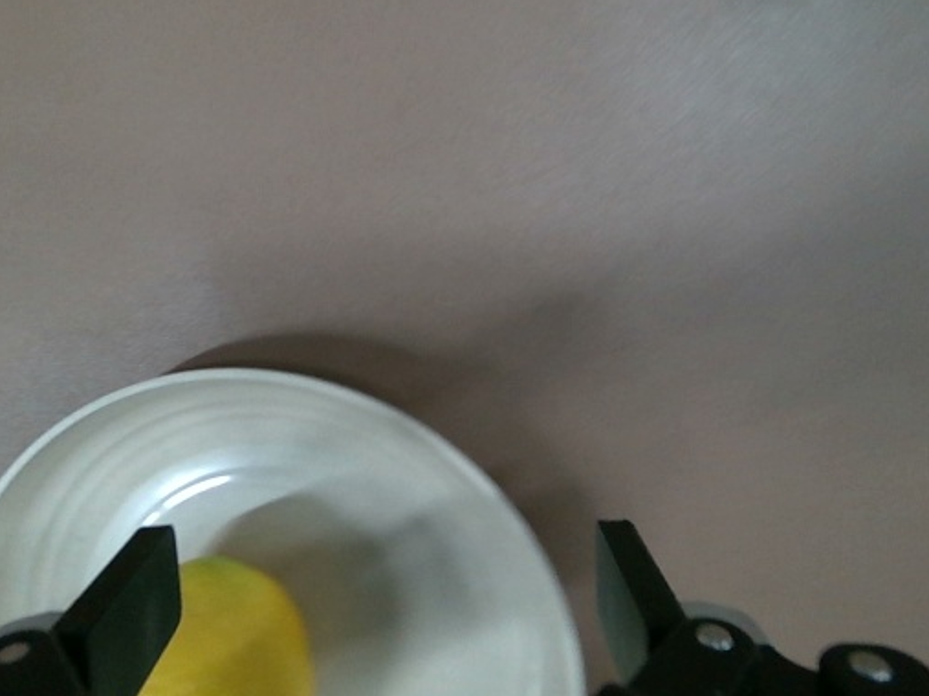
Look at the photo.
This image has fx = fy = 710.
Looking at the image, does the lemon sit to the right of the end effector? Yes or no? No
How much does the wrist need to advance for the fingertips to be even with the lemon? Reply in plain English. 0.024 metres.
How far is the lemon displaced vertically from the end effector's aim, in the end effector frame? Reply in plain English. 0.048 metres down in the wrist view.
